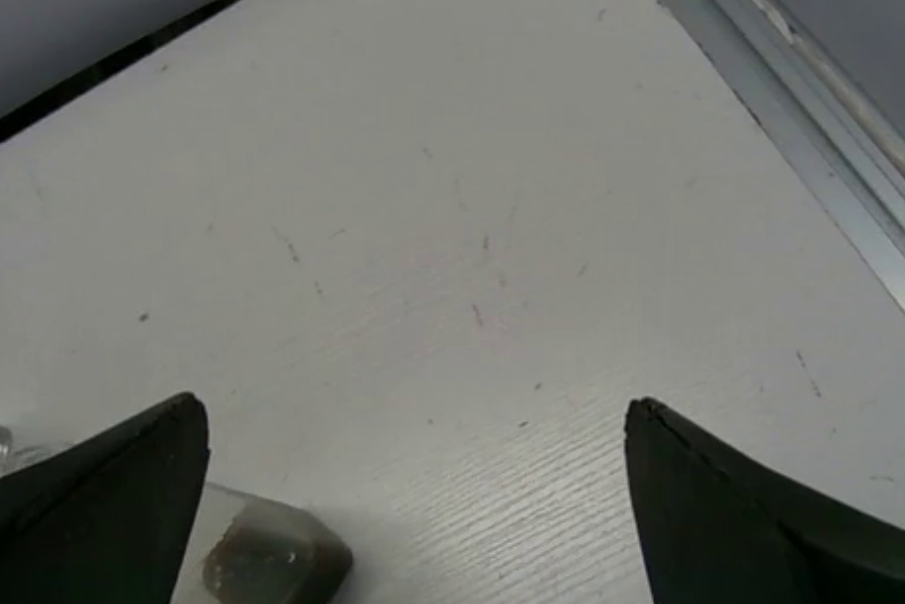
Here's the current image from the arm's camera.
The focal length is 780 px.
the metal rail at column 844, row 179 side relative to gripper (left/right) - right
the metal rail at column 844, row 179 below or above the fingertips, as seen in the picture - above
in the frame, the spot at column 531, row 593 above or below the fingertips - below
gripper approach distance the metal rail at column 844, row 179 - 24 centimetres
